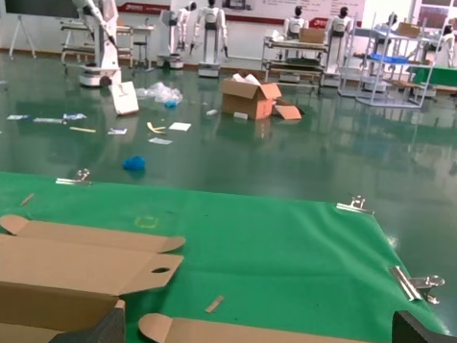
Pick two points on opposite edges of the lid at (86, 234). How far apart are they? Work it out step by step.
Real size ≈ 29.5 cm
Edge pixels: (0, 223), (179, 247)
Apparent size = √((179 - 0)² + (247 - 223)²) = 181 px
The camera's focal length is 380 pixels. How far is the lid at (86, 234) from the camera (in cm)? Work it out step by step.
Depth = focal length · real size / apparent size = 380 · 29.5 / 181 = 61.9 cm
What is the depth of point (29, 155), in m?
2.86
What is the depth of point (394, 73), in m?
6.19
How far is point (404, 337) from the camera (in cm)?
14.6
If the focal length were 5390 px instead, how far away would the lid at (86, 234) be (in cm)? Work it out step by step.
Depth = focal length · real size / apparent size = 5390 · 29.5 / 181 = 878.5 cm
